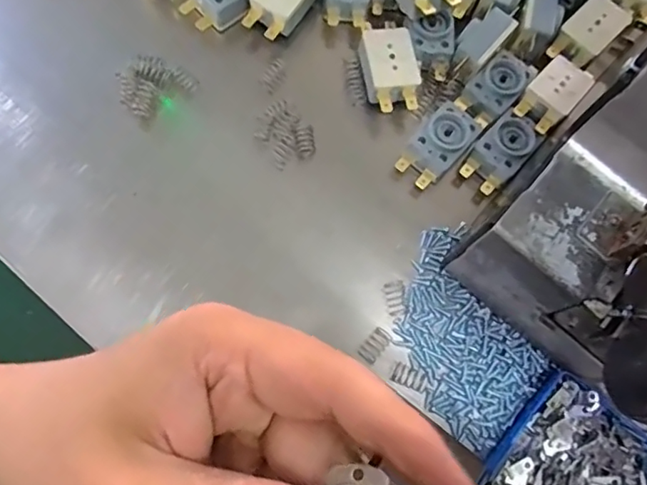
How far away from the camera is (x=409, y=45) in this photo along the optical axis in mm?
304

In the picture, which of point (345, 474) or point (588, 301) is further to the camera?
point (588, 301)

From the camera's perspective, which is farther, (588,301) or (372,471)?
(588,301)

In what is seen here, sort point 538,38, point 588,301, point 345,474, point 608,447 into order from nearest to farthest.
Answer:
1. point 345,474
2. point 588,301
3. point 608,447
4. point 538,38

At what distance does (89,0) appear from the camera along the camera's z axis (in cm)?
33.3

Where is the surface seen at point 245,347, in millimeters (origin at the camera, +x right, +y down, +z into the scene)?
(-21, 28, 146)

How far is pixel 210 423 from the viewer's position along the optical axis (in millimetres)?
150

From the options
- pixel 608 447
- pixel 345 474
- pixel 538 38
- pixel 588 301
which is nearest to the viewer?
pixel 345 474

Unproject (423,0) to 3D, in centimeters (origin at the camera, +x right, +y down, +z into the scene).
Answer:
(5.3, -12.9, 29.0)

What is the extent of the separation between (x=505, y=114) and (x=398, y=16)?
0.091 m

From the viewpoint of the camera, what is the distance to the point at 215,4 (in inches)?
12.22

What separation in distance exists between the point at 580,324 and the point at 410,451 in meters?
0.118

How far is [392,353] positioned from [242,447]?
0.126 metres

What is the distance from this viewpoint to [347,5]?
0.319m

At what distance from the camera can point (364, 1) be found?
1.040ft

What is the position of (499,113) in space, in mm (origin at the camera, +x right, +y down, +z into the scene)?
(99, -72, 303)

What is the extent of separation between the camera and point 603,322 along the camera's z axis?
214 mm

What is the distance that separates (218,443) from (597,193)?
17.4 cm

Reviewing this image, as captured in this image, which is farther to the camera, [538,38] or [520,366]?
[538,38]

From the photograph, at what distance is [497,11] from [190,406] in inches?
10.82

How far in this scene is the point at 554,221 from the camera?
217 mm

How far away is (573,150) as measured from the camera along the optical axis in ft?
0.742

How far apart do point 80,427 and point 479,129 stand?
0.243 meters
